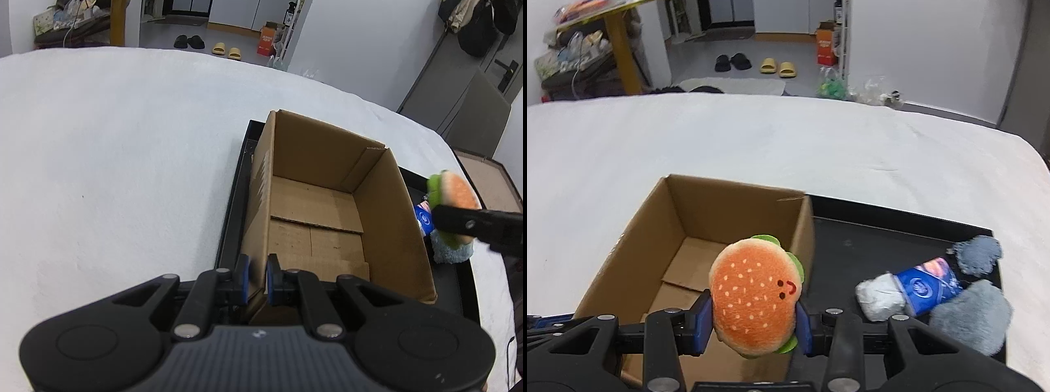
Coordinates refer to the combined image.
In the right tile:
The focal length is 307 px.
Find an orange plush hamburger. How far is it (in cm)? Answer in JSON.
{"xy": [755, 298], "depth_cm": 12.3}
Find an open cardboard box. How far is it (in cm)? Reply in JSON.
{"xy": [705, 215], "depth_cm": 33.3}
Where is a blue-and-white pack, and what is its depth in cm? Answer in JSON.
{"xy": [910, 290], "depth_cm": 28.1}
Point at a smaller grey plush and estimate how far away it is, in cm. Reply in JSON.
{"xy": [979, 254], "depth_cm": 27.7}
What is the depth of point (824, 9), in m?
2.074
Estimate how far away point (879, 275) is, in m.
0.322
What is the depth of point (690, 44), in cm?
263.9
